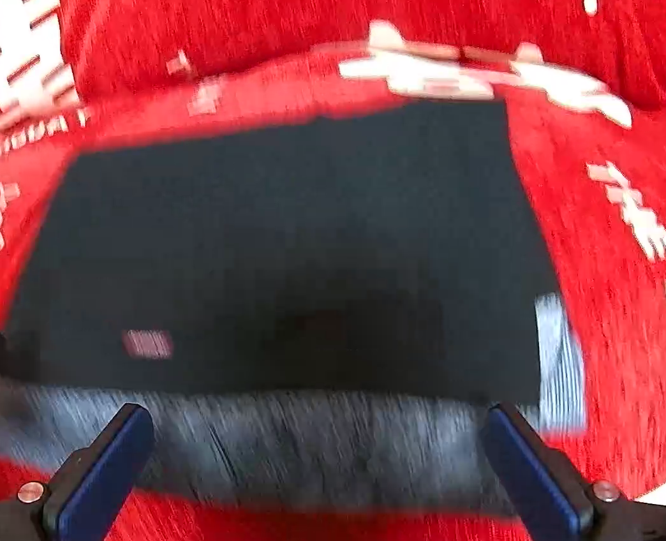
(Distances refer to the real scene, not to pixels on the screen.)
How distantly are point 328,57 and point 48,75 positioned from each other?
42.8 centimetres

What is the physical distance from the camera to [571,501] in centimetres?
6.2

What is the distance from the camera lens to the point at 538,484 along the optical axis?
0.075m

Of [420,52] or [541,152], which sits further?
[420,52]

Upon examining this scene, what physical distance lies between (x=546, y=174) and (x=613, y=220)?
6.5cm

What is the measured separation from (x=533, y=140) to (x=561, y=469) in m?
0.314

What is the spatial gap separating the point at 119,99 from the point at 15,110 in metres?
0.221

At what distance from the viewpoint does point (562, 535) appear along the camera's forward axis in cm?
5.9

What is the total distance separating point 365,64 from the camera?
1.400 feet

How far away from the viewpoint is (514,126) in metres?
0.326

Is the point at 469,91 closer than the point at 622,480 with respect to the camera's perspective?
No

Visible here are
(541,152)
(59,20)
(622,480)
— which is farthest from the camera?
(59,20)

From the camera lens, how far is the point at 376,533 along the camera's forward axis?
146 mm

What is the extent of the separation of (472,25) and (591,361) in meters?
0.411

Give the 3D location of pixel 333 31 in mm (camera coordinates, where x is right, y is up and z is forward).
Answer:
(4, 290, 413)

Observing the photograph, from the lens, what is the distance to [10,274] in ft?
0.932

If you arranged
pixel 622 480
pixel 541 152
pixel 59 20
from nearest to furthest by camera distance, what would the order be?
pixel 622 480, pixel 541 152, pixel 59 20

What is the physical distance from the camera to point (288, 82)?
0.417 meters

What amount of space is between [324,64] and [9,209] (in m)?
0.421

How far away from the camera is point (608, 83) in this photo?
40.7 centimetres

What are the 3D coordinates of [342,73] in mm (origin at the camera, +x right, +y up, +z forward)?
(13, 231, 420)

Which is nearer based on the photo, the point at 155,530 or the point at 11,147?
the point at 155,530

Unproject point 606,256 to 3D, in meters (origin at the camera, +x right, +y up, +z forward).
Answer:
(0.181, 0.012, 0.214)
